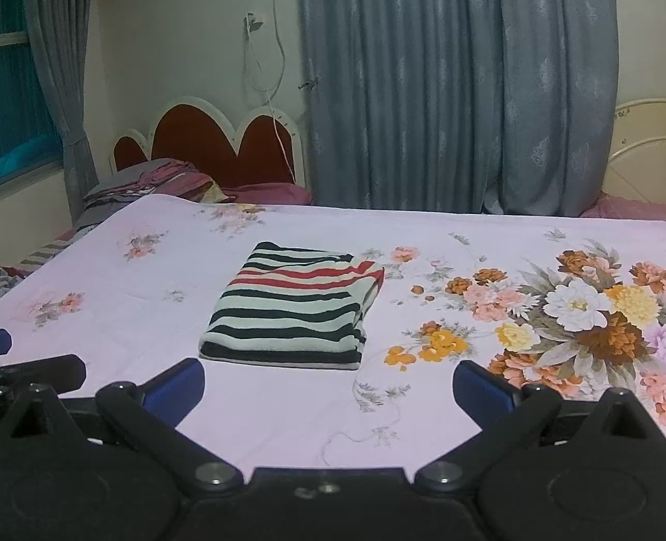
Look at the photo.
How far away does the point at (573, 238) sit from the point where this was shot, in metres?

0.750 metres

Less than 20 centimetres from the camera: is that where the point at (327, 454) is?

no

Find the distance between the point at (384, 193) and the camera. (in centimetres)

196.3 centimetres

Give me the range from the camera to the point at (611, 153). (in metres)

1.532 metres

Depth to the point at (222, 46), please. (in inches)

75.2 inches

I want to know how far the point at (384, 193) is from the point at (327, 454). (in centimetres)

172.6 centimetres

